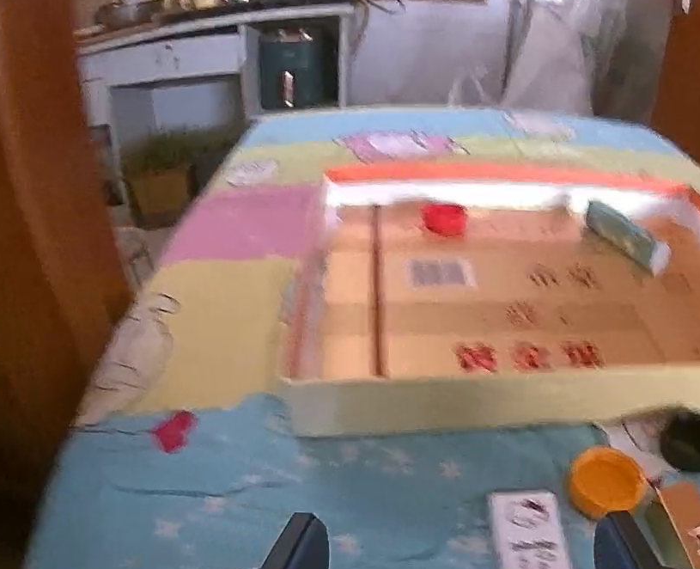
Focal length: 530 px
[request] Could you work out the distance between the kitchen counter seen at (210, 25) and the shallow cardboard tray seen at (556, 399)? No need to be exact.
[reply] 167 centimetres
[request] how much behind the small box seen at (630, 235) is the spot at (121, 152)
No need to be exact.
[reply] 149 centimetres
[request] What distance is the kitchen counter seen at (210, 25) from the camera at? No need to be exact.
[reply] 151 centimetres
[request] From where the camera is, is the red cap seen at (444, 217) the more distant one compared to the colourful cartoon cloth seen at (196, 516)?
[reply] Yep
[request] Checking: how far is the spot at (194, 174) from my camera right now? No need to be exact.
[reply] 191 centimetres
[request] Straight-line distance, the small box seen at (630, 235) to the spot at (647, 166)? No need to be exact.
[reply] 25 centimetres
